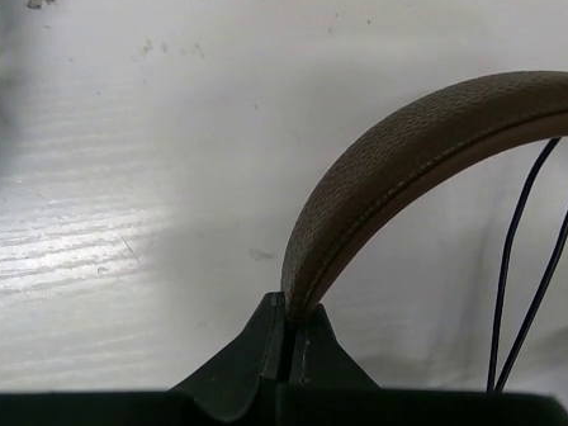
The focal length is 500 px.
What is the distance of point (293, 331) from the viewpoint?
0.12 meters

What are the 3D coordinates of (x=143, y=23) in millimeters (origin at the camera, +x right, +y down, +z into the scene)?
(-50, -68, 189)

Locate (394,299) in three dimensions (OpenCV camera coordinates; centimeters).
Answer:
(4.7, 3.7, 20.8)

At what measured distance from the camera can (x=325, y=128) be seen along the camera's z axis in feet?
0.66

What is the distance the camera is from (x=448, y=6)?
0.21 metres

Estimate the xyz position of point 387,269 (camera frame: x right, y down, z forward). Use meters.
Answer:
(0.044, 0.024, 0.207)

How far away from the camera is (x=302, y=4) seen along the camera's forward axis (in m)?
0.20

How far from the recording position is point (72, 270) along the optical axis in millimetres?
188

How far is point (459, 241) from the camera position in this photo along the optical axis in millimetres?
212

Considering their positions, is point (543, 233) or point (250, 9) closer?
point (250, 9)

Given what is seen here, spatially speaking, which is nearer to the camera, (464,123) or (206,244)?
(464,123)

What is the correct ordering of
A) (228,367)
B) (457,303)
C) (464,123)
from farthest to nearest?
1. (457,303)
2. (464,123)
3. (228,367)

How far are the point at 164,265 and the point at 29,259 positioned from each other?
47 millimetres

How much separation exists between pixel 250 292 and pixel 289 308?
0.262 feet

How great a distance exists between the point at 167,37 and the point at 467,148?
0.13m

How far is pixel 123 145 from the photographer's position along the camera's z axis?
0.19 meters

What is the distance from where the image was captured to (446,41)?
20.7 cm

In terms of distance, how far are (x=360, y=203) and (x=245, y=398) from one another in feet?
0.18

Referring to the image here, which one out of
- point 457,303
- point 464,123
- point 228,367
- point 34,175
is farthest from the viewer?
point 457,303

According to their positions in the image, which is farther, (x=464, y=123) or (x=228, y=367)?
(x=464, y=123)

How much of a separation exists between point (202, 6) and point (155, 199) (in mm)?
73

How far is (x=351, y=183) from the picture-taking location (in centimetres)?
11.7

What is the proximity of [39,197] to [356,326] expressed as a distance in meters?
0.13
